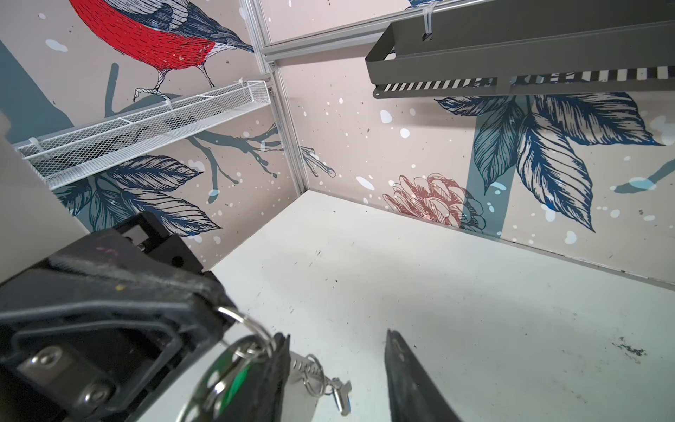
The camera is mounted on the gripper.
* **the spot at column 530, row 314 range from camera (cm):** 40
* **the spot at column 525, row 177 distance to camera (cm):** 48
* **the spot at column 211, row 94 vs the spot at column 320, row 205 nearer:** spot at column 211, row 94
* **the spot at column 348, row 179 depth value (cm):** 77
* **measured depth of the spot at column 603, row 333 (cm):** 36
